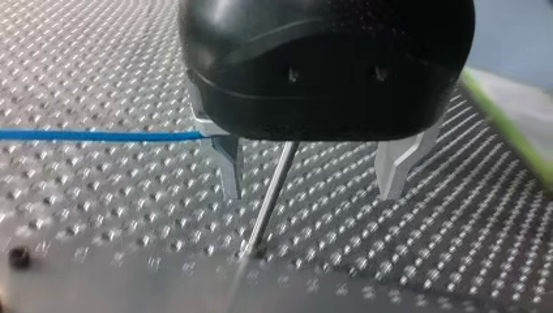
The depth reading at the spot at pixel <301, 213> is thirty-one centimetres.
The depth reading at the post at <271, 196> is twenty-four centimetres.
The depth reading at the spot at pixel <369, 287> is twenty-seven centimetres.
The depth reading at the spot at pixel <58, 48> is thirty-nine centimetres.
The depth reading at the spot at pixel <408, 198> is thirty-seven centimetres.
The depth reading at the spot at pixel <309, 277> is twenty-six centimetres.
